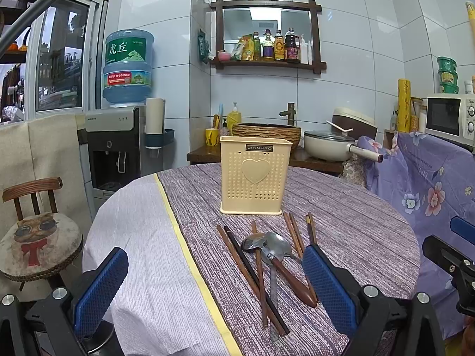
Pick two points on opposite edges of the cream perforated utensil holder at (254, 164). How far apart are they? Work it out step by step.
Real span ≈ 13.0 cm
Edge pixels: (222, 174), (286, 176)
Span in the image = √((286 − 222)² + (176 − 174)²) = 64 px
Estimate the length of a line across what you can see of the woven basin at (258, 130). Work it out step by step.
Real span ≈ 34.8 cm
Edge pixels: (235, 124), (300, 138)
Span in the image = √((300 − 235)² + (138 − 124)²) = 66 px
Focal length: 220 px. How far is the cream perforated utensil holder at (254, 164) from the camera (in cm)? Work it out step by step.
Depth = focal length × real span / span in the image = 220 × 13.0 / 64 = 44.7 cm
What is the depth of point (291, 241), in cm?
35.2
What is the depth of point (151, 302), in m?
0.22
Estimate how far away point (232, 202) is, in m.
0.45
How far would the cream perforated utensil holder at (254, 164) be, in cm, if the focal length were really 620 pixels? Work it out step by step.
Depth = focal length × real span / span in the image = 620 × 13.0 / 64 = 125.9 cm
